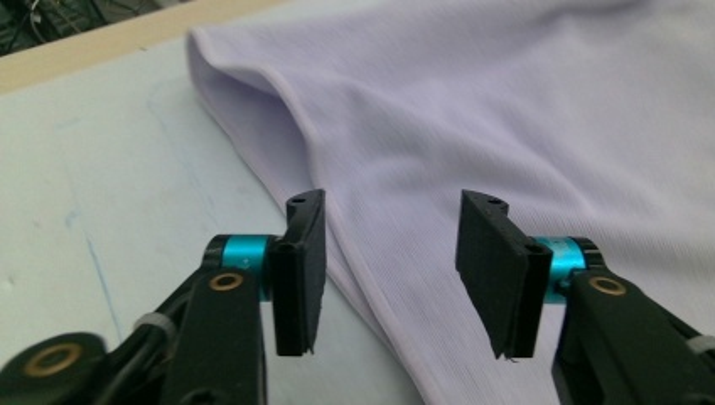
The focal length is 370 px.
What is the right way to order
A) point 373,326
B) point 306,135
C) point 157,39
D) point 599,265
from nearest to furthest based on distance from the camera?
1. point 599,265
2. point 373,326
3. point 306,135
4. point 157,39

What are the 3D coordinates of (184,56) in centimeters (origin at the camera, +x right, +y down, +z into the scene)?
(-11.6, -9.8, 24.3)

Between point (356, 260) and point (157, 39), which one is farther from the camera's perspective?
point (157, 39)

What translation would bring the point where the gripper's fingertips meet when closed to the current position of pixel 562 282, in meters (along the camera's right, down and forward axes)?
(0.033, 0.009, -0.037)

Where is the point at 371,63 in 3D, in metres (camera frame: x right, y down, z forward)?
(0.009, -0.092, 0.241)

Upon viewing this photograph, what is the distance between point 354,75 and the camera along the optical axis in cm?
23.4

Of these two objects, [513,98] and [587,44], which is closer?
[513,98]

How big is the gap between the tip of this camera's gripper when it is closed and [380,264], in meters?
0.06

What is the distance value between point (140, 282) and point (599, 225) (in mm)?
215

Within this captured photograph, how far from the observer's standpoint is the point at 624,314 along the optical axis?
6.1 cm

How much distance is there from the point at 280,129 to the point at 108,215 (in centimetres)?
9.6

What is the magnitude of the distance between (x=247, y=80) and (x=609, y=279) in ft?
0.65

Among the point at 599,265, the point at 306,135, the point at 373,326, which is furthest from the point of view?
the point at 306,135

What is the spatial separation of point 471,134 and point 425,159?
0.03m

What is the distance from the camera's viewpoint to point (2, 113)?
21.3cm

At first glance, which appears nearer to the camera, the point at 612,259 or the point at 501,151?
the point at 612,259

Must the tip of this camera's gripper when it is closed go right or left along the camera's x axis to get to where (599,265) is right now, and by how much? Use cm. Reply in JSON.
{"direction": "right", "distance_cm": 4.1}

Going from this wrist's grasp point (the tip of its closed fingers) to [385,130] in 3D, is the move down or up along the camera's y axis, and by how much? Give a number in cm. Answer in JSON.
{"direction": "up", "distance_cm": 4.8}

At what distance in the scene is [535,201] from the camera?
184 mm

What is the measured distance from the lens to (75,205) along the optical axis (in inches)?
7.09

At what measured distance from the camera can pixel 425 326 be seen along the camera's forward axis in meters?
0.15

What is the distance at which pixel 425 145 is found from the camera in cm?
20.3

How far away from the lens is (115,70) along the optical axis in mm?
236

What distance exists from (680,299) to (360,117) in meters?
0.18

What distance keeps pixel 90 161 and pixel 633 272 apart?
27.5cm

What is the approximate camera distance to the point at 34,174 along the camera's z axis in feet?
0.62

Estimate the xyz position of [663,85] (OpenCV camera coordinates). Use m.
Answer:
(0.197, -0.076, 0.234)
